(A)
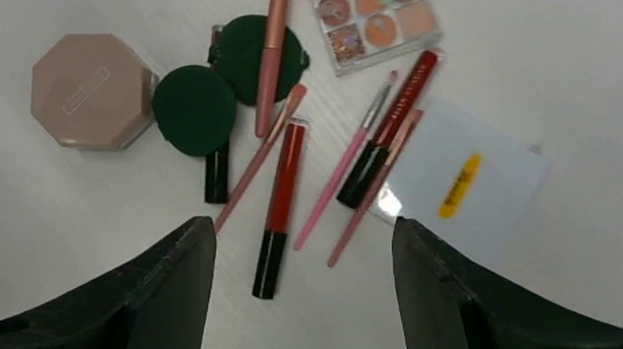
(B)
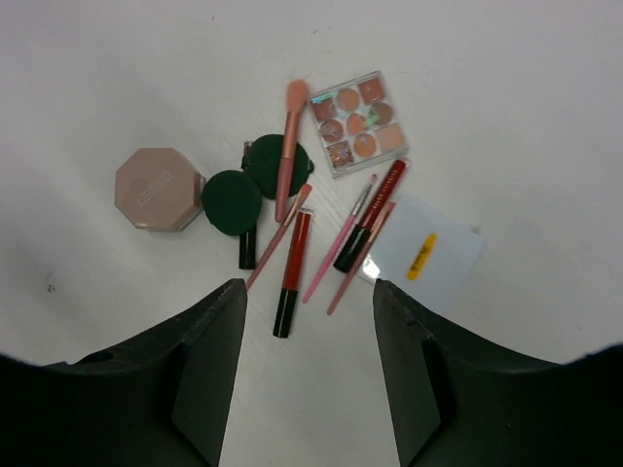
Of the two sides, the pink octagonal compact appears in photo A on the left.
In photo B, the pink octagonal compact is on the left.
